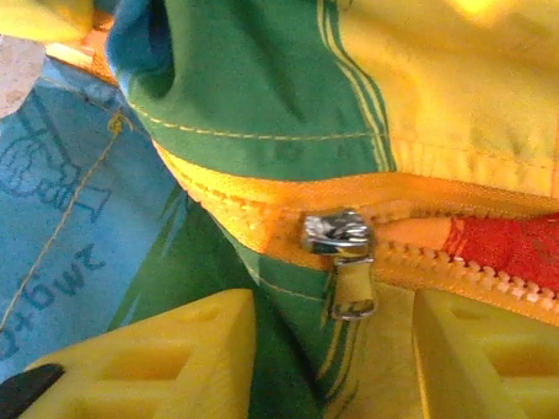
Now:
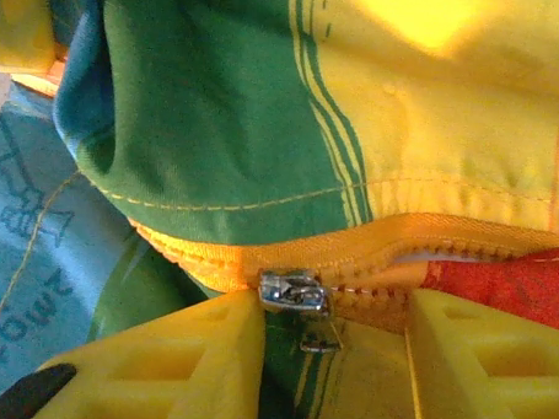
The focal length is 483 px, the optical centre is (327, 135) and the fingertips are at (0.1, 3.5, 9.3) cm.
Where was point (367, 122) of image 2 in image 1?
[385, 85]
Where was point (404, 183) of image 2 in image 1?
[418, 147]
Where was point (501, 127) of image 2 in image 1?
[508, 97]
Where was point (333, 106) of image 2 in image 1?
[356, 66]
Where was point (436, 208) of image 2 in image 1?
[446, 173]
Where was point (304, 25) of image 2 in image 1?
out of view
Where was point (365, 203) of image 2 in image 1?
[390, 152]
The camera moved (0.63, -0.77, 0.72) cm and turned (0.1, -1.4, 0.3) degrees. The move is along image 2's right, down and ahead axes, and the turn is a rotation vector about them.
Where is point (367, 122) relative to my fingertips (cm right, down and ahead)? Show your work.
Match in image 1: (385, 85)
Lens distortion: small
Corrected for the turn = (385, 85) rotated by (-0.1, 1.4, -0.3) degrees = (397, 85)
Parallax in y = 85 - 122 = -37 px
Pixels from centre = 85 - 135 = -50 px
Depth = (focal length * move down - pixels from centre * move ahead) / parallax = (483 * (-0.77) - (-50) * 0.72) / (-37) = (-371.91 - (-36)) / (-37) = -335.91 / (-37) = 9.1 cm
Right of the camera = (x - centre x) * depth / focal length = (367 - 327) * 9.1 / 483 = 0.8 cm
Down from the camera = (y - centre y) * depth / focal length = (122 - 135) * 9.1 / 483 = -0.2 cm
Offset = (right, down, depth) - fingertips = (0.8, -0.2, 9.1) - (0.1, 3.5, 9.3) = (0.7, -3.7, -0.2) cm
Between the fingers? no
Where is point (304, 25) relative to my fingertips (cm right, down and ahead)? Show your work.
Match in image 1: out of view, so can't triangulate
Estimated depth: about 9.3 cm
Right of the camera = (x - centre x) * depth / focal length = (304 - 327) * 9.3 / 483 = -0.4 cm
Down from the camera = (y - centre y) * depth / focal length = (25 - 135) * 9.3 / 483 = -2.1 cm
Offset = (right, down, depth) - fingertips = (-0.4, -2.1, 9.3) - (0.1, 3.5, 9.3) = (-0.5, -5.6, 0.0) cm
Between the fingers? no
